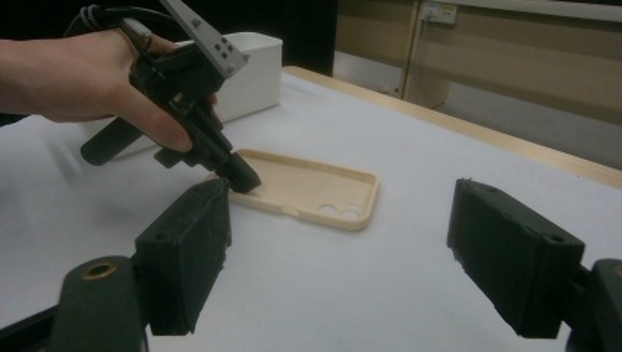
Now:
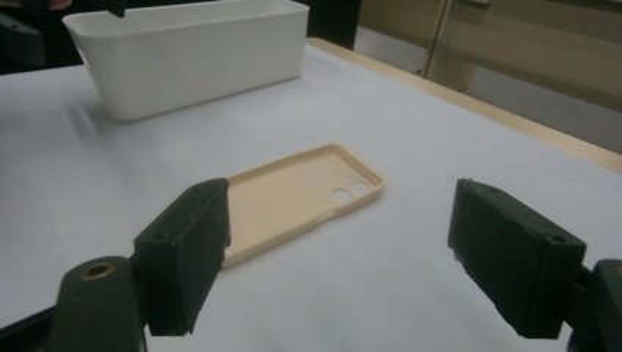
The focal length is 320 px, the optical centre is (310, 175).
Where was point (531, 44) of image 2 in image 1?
[498, 59]
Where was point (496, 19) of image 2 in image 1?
[463, 38]
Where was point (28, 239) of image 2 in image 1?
[15, 283]
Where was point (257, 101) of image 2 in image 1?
[239, 131]
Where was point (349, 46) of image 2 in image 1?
[327, 71]
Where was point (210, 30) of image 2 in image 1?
hidden
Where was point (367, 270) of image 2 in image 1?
[351, 286]
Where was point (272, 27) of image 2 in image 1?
[248, 60]
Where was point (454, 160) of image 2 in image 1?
[428, 174]
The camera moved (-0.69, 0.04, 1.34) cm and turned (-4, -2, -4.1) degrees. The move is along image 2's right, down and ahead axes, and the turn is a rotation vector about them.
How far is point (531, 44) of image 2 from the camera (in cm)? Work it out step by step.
In image 1: (498, 59)
Lens distortion: small
Without the rotation = (498, 59) rotated by (4, 2, 4.1) degrees = (528, 45)
Disparity in x = 528 − 531 = -3 px, too small to triangulate
Depth ≈ 138.8 cm
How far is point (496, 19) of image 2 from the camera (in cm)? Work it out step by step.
In image 1: (463, 38)
Lens distortion: small
Without the rotation = (463, 38) rotated by (4, 2, 4.1) degrees = (493, 20)
Disparity in x = 493 − 496 = -3 px, too small to triangulate
Depth ≈ 143.5 cm
